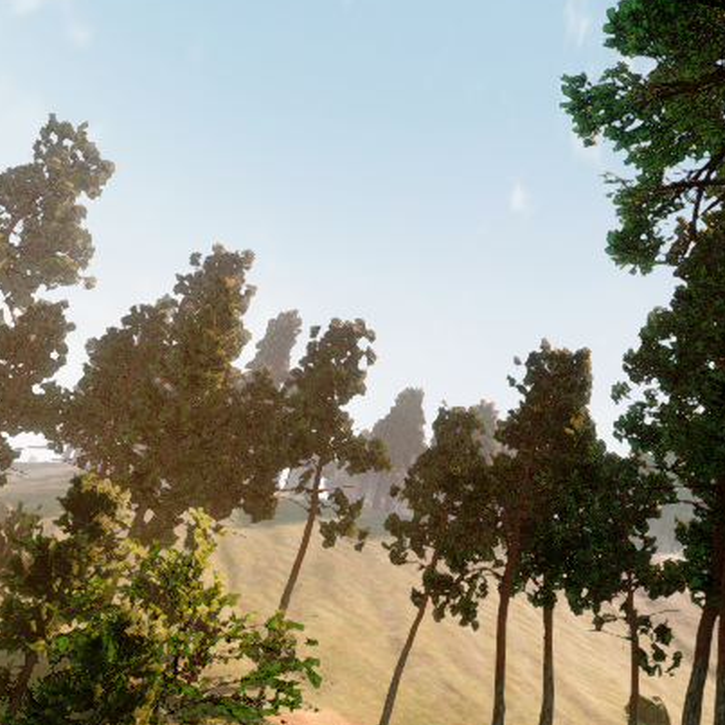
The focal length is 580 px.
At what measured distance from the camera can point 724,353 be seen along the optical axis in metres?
30.3

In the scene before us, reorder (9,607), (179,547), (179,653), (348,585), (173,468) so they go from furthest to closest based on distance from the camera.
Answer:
(179,547) > (348,585) > (173,468) > (9,607) > (179,653)

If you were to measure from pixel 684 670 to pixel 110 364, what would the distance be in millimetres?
80778

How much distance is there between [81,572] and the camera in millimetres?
26630

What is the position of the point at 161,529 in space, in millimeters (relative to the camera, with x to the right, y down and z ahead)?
(-17072, 14416, 49691)

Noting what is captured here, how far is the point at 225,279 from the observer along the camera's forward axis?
5560 centimetres

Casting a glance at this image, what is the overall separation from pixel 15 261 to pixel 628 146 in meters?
73.4

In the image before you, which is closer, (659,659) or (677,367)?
(677,367)

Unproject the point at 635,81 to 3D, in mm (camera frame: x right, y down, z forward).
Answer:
(13951, -14183, 28987)

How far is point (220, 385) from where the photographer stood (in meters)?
51.8

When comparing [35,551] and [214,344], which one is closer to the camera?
[35,551]

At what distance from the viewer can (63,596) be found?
2612 cm

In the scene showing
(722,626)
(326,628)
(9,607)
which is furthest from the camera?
(326,628)

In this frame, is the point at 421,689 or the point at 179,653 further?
the point at 421,689

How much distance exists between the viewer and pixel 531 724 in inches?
1832

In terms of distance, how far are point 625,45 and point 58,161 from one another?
74.5 m

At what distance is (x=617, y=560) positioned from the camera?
41.6 metres

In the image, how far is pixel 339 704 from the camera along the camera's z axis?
141 ft

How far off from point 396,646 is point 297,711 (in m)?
20.0

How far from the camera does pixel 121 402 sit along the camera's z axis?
5232cm

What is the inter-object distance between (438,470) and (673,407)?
17.3 meters

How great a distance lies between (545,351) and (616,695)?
150 ft

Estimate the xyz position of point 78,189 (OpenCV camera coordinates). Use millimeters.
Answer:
(-38315, -23204, 80884)
